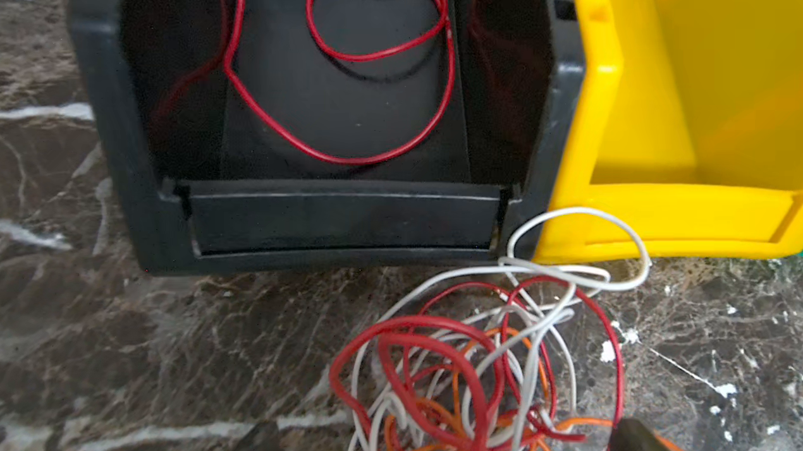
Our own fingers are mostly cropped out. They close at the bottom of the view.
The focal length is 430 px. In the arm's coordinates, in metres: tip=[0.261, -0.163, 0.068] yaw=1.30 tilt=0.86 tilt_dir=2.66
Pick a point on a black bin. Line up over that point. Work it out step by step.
Black bin: at (107, 56)
Going straight down, the gripper lands at: (412, 426)
Gap right in the image ≈ -0.078 m
Gap up in the image ≈ 0.073 m
Image right, in the arm's axes = (cos(yaw), sin(yaw)) = (cos(1.30), sin(1.30)) = (0.267, 0.964)
Image up, in the arm's axes = (-sin(yaw), cos(yaw)) = (-0.964, 0.267)
Move = gap right × image right + gap up × image up = -0.078 × (0.267, 0.964) + 0.073 × (-0.964, 0.267) = (-0.091, -0.056) m
Target = tip + move = (0.261, -0.163) + (-0.091, -0.056) = (0.170, -0.219) m
Length of the move = √((-0.091)² + (-0.056)²) = 0.107 m
Lined up to begin with (within 0.02 m)? 0.107 ≥ 0.02, so no
